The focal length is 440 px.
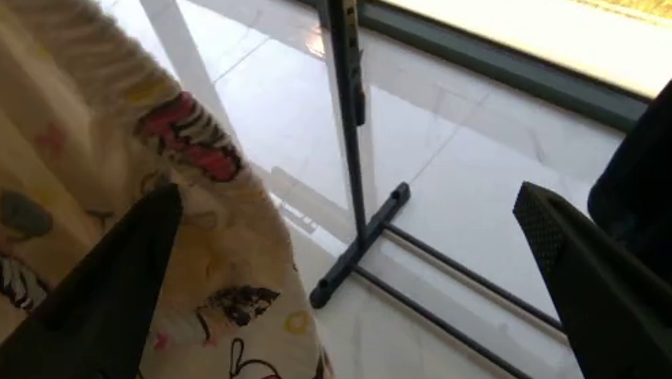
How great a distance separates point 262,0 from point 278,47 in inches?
9.65

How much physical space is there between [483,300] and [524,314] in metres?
0.09

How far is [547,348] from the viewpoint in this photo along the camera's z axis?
0.95 m

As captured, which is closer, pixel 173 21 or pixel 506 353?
pixel 506 353

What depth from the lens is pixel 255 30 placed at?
54.10 inches

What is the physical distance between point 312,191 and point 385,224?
8.10 inches

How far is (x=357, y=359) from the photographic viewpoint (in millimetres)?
960

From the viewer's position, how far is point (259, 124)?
3.840ft

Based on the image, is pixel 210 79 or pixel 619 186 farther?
pixel 210 79

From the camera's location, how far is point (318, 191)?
1050 millimetres

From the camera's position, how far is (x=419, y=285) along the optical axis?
1.05 m

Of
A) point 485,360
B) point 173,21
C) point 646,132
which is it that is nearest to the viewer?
point 646,132

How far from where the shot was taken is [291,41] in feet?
4.34

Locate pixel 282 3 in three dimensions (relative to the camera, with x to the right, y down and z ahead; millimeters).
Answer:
(-172, -595, 1420)

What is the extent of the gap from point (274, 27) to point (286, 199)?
2.016 feet

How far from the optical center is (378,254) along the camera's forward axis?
43.43 inches

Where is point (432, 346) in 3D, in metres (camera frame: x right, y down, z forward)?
(0.211, 0.345, 0.966)

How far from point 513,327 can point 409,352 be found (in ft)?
0.77

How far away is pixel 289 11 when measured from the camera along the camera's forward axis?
1395mm

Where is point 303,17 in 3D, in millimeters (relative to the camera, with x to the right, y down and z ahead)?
(-103, -530, 1368)

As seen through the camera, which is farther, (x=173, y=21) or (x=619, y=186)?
(x=173, y=21)

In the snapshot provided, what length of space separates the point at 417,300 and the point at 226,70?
0.84 meters

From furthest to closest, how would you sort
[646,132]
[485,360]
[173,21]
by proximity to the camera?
1. [173,21]
2. [485,360]
3. [646,132]
